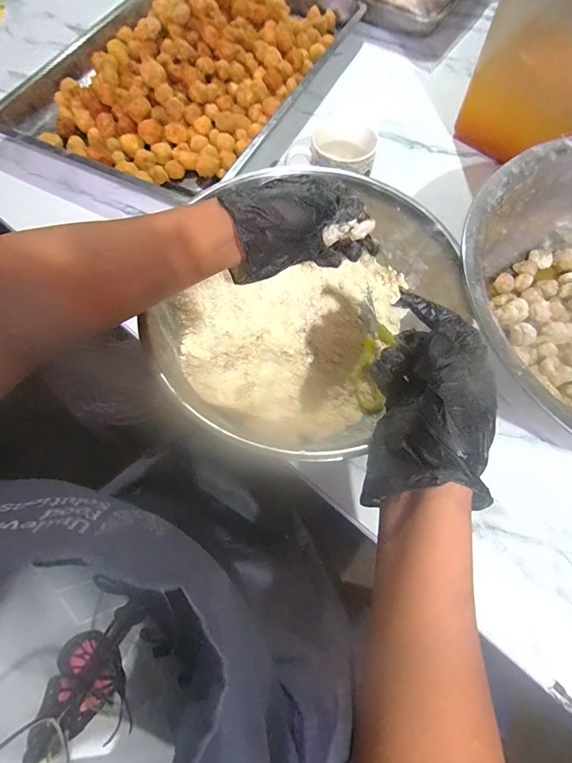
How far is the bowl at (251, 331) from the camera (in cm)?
39.8
